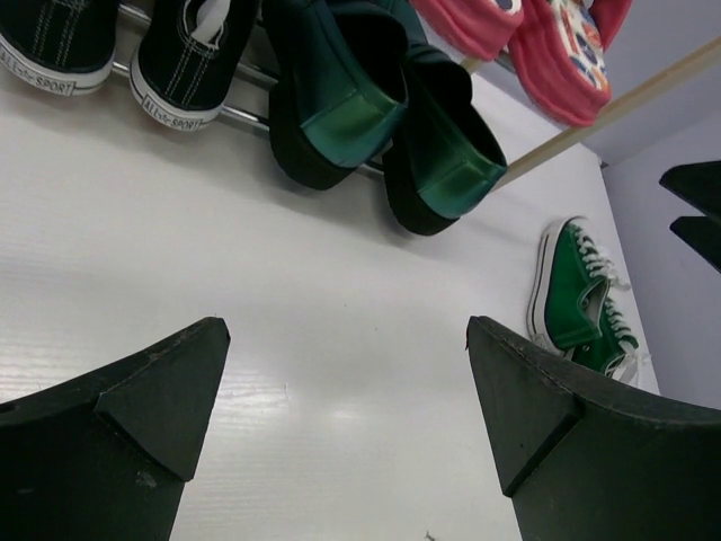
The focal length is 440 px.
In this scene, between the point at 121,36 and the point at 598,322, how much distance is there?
557mm

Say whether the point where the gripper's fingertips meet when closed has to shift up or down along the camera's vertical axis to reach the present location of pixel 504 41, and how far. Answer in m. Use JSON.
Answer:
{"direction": "up", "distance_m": 0.156}

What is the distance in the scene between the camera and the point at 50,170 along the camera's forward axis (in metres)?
0.290

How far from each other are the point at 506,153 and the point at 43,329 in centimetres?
60.1

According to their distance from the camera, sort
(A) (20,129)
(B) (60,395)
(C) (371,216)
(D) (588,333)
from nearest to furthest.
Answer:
(B) (60,395)
(A) (20,129)
(C) (371,216)
(D) (588,333)

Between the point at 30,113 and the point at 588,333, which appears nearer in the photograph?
the point at 30,113

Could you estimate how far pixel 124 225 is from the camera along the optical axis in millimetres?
307

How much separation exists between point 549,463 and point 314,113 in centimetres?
30.5

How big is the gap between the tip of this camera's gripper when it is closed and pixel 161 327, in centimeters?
20.1

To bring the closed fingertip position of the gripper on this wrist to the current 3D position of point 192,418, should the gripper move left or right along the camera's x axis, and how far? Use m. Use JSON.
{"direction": "left", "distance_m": 0.042}

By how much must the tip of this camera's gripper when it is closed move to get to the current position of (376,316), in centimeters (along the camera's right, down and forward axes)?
(1.8, 2.0, 26.3)

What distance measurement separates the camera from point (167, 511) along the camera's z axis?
0.106 metres

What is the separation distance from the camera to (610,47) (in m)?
0.675

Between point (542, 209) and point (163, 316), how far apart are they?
558 millimetres

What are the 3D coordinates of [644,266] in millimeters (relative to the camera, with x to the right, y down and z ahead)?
(524, -19, 813)

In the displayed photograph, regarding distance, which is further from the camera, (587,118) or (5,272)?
(587,118)

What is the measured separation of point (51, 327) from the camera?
264mm

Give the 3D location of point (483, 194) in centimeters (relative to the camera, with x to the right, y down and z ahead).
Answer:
(11.0, -7.6, 40.3)

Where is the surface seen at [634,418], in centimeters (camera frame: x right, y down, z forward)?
(3.8, 2.0, 6.2)

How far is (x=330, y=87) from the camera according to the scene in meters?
0.327

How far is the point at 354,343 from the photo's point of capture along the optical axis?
0.388m

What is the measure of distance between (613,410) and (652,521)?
0.050 feet

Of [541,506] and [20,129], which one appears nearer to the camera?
[541,506]

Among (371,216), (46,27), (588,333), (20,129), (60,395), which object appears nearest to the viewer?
(60,395)

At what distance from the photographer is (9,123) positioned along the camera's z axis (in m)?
0.285

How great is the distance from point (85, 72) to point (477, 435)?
435 millimetres

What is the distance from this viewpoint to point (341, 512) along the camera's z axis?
0.333 m
